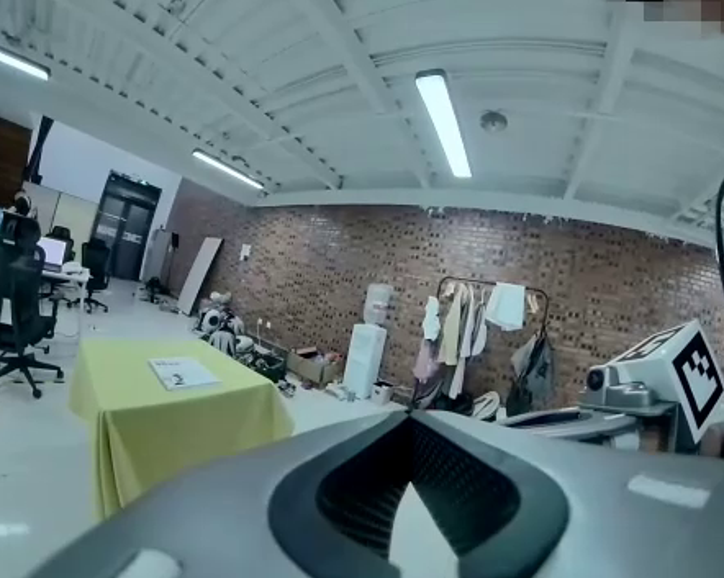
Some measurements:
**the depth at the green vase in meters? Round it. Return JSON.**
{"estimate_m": null}

